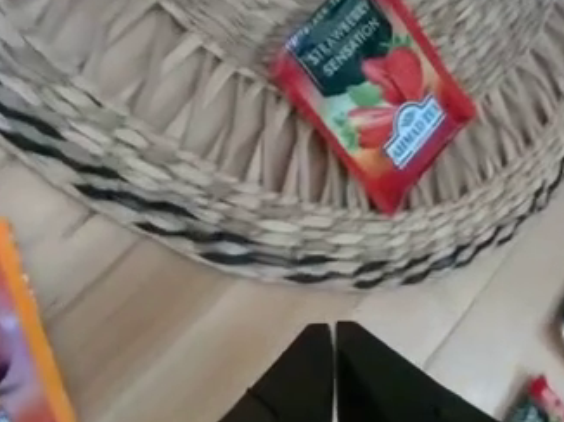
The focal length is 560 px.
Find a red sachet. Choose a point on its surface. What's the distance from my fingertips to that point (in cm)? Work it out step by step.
Where the fingertips would meet: at (337, 351), depth: about 11.0 cm
Red sachet: at (364, 80), depth: about 20.9 cm
Forward = object depth - fingertip depth = 20.9 - 11.0 = 9.9 cm
Right of the fingertips: about 1.9 cm
Down from the fingertips: about -8.3 cm
Distance = sqrt(forward^2 + right^2 + down^2) = sqrt(9.9^2 + 1.9^2 + (-8.3)^2) = 13.1 cm
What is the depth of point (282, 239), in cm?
20.1
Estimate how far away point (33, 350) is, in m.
0.165
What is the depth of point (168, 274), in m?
0.185
